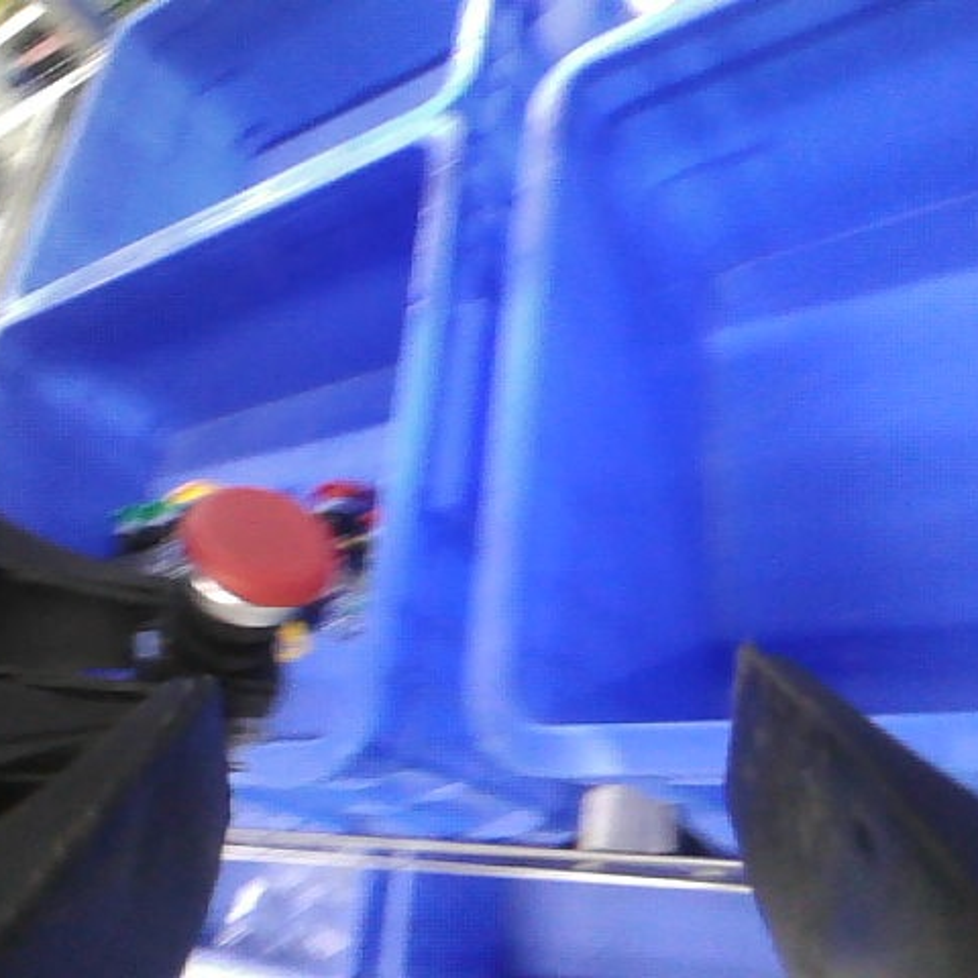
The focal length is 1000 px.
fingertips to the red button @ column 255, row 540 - 13.2 cm
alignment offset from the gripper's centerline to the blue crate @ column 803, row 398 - 16.5 cm right, 7.2 cm down
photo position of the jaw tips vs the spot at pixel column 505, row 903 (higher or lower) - higher
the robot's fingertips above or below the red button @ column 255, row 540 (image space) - below
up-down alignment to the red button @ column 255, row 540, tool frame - 2.9 cm down
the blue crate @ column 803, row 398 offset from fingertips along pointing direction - 37.8 cm
